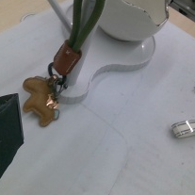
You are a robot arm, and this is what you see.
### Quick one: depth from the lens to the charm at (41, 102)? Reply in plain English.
The image puts the charm at (41, 102) at a depth of 232 mm.

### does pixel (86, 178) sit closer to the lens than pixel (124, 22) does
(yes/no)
Yes

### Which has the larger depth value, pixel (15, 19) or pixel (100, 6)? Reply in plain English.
Of the pair pixel (15, 19) and pixel (100, 6), the one farther out is pixel (15, 19).

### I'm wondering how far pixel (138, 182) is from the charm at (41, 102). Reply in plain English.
A string stretched from the charm at (41, 102) to pixel (138, 182) would measure 141 mm.

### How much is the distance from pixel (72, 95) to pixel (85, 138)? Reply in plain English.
Straight-line distance, pixel (72, 95) to pixel (85, 138): 53 mm.

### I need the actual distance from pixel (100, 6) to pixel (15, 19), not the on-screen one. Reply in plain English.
Pixel (100, 6) and pixel (15, 19) are 236 mm apart.

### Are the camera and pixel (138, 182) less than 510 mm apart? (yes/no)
Yes

